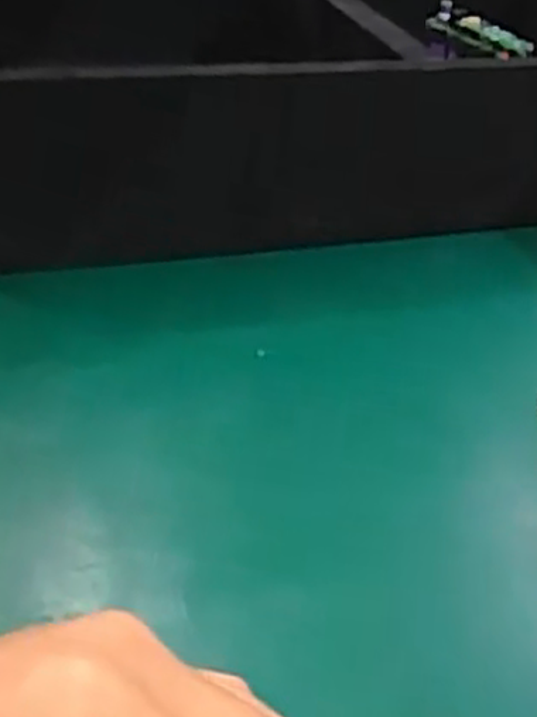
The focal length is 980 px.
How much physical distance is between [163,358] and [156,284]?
0.057 m

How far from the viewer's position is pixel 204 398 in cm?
50.8

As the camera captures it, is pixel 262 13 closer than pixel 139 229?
No

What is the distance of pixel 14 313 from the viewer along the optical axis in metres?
0.547

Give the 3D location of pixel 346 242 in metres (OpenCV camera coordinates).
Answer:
(0.050, -0.074, 0.614)

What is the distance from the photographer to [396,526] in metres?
0.455

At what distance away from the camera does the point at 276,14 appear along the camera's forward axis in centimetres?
72.6

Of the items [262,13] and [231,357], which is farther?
[262,13]

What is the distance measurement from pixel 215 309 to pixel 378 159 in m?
0.144

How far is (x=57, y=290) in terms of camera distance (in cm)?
56.0

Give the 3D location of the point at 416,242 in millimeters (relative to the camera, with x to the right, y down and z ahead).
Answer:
(96, -75, 625)

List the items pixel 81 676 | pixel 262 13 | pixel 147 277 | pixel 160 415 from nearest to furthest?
pixel 81 676
pixel 160 415
pixel 147 277
pixel 262 13

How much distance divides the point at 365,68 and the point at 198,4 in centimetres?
26.0

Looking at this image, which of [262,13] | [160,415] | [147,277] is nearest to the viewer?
[160,415]

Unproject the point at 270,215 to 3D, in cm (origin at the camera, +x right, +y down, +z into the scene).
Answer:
(0.1, -8.8, 59.3)

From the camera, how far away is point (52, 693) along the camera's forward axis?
170 millimetres

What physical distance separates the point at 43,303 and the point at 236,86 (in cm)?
16.1

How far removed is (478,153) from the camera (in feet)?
2.013

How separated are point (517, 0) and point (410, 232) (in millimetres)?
377

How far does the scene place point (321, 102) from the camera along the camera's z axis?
21.71 inches

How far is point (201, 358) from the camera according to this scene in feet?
1.700

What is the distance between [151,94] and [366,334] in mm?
177

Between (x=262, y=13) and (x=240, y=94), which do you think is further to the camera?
(x=262, y=13)
